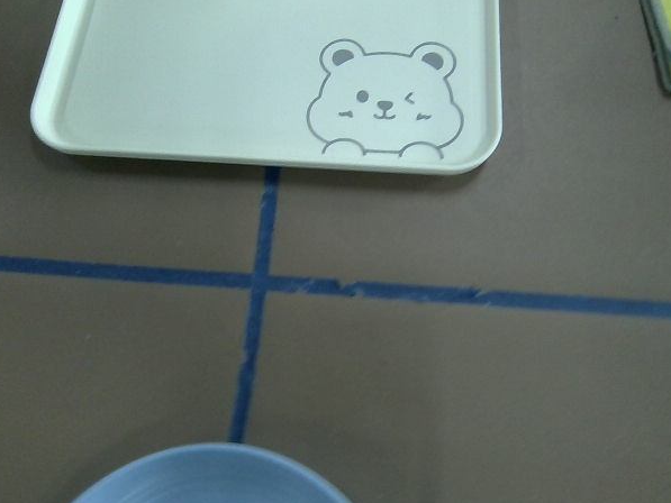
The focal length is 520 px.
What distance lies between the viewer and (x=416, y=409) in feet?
0.956

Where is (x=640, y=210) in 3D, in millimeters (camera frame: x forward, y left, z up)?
(320, -186, 25)

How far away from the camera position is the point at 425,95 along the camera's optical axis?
346 millimetres

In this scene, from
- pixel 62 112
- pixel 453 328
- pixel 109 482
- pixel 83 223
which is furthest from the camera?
pixel 62 112

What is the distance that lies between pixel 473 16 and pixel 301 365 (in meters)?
0.267

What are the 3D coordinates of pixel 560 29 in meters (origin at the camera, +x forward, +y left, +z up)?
(0.361, -0.156, 0.154)

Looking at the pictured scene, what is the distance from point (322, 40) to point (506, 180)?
0.523 ft

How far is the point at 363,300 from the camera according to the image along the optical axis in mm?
310

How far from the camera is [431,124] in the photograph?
339 millimetres

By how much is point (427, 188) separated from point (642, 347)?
152 millimetres

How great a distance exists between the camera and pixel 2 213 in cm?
33.2

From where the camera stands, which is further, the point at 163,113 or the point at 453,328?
the point at 163,113

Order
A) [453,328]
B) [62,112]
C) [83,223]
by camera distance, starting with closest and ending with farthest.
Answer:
[453,328]
[83,223]
[62,112]

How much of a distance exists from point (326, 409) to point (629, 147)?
0.251 metres

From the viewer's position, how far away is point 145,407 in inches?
11.62

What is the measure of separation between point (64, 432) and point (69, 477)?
24 millimetres

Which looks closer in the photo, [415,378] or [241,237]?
[415,378]

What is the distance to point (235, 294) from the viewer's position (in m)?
0.313

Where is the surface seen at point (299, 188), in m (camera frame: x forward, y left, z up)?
(0.332, 0.023, 0.041)

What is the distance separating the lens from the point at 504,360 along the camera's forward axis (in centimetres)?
29.6

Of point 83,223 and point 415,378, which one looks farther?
point 83,223

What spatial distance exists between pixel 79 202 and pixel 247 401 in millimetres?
169

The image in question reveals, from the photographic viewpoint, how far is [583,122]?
0.339 m
